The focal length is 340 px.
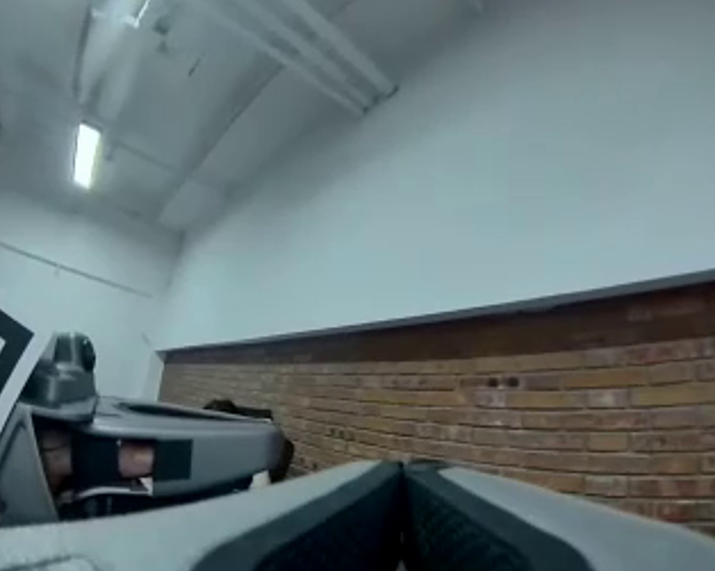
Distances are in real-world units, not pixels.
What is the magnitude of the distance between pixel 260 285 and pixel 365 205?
100.7 centimetres

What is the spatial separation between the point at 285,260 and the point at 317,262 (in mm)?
377

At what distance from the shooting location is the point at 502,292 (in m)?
0.986

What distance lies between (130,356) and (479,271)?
4557 millimetres

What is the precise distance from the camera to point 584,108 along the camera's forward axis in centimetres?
93.9

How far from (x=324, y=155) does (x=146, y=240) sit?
3454mm

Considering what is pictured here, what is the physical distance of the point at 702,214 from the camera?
601mm

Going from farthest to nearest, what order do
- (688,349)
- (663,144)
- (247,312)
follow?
(247,312), (663,144), (688,349)

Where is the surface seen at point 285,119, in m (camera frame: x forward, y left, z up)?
(2.586, 0.590, 1.318)

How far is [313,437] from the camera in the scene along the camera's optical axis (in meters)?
1.632

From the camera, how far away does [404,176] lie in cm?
152.9

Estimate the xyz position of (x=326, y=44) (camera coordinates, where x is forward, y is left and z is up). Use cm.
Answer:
(174.2, 20.5, 137.9)

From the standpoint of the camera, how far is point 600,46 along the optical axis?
939 mm

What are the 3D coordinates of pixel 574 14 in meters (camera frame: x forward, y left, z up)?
(1.061, -0.894, 1.173)

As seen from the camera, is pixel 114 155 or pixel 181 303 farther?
pixel 181 303

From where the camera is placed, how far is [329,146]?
87.78 inches

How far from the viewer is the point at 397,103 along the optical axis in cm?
179.7

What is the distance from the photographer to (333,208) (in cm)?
190.7

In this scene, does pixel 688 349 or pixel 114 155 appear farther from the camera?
pixel 114 155

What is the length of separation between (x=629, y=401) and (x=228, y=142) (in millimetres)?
3310

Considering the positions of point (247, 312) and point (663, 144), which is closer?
point (663, 144)

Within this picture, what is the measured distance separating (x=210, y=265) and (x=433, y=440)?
2928 mm

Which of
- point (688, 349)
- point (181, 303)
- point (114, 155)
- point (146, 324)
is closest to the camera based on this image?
point (688, 349)
